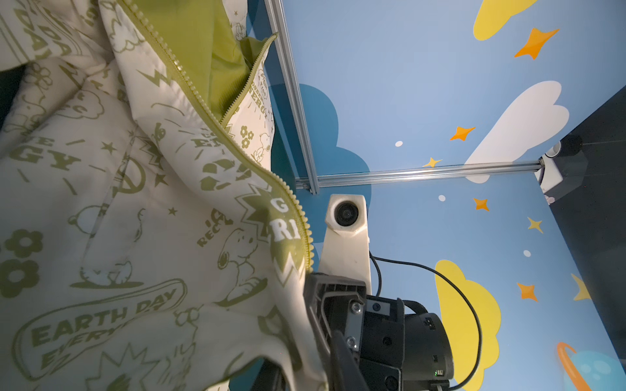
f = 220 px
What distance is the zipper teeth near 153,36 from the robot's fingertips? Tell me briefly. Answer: Straight-line range from the fingertips to the zipper teeth near 153,36: 19.6 centimeters.
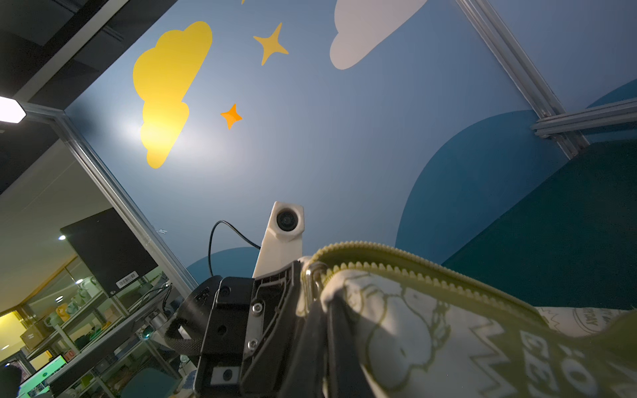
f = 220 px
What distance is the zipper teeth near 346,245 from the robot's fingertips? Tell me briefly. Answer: Straight-line range from the fingertips to the zipper teeth near 346,245: 3.1 centimeters.
